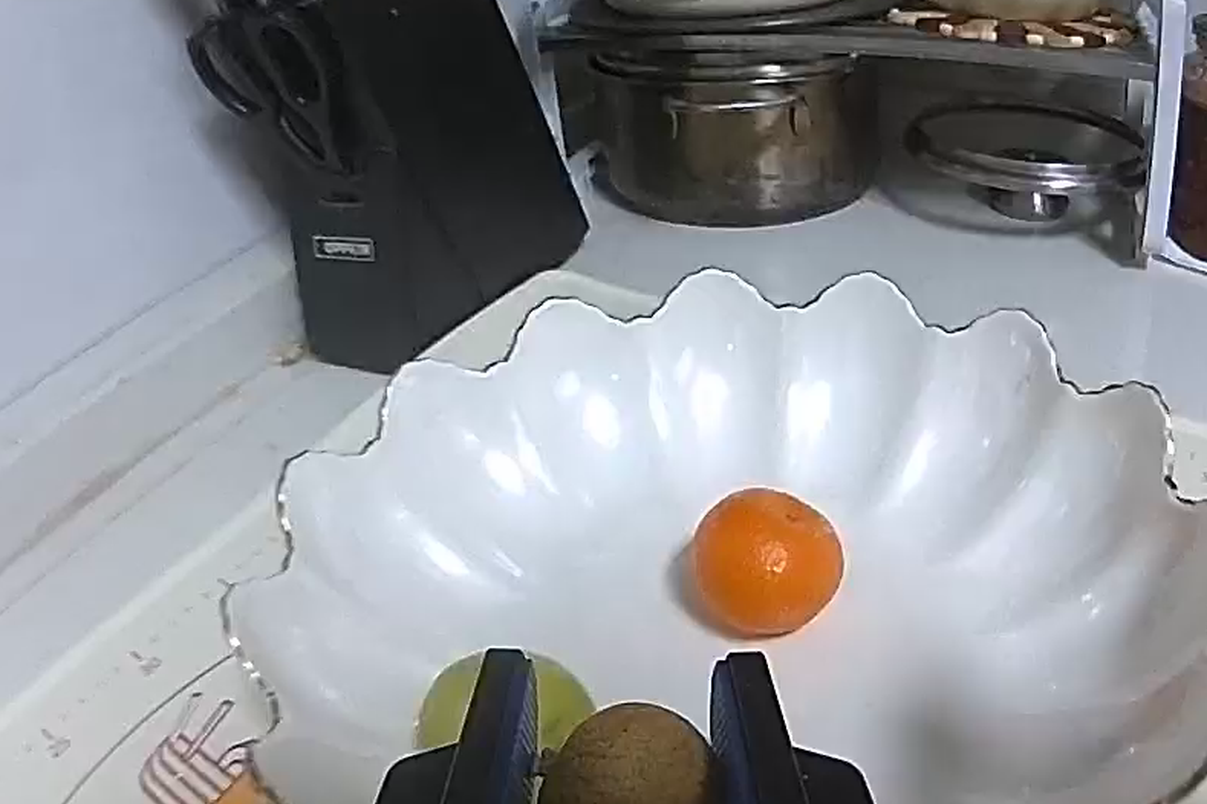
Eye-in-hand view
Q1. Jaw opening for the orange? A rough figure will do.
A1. 2 inches

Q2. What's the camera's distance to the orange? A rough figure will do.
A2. 11 inches

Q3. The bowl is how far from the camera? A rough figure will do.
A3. 10 inches

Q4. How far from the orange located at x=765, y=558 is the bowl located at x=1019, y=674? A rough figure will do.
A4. 3 inches

